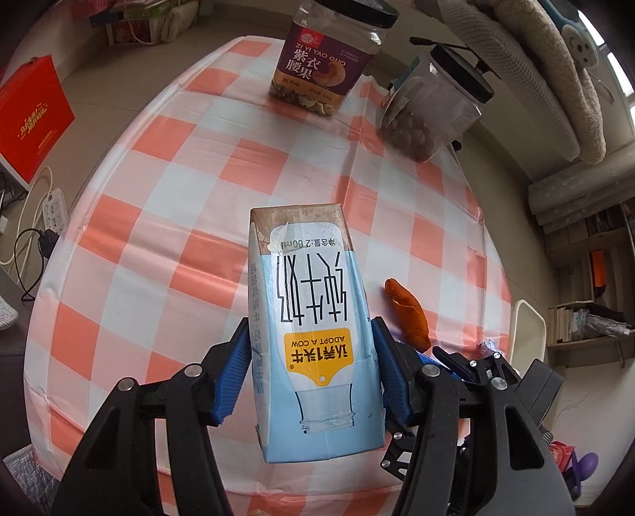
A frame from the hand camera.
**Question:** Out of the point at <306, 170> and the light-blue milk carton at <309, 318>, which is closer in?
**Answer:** light-blue milk carton at <309, 318>

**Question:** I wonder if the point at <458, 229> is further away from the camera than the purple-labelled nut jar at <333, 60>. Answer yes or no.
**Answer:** yes

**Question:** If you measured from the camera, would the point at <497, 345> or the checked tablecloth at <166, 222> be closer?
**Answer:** checked tablecloth at <166, 222>

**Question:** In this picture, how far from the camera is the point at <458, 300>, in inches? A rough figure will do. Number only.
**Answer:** 11

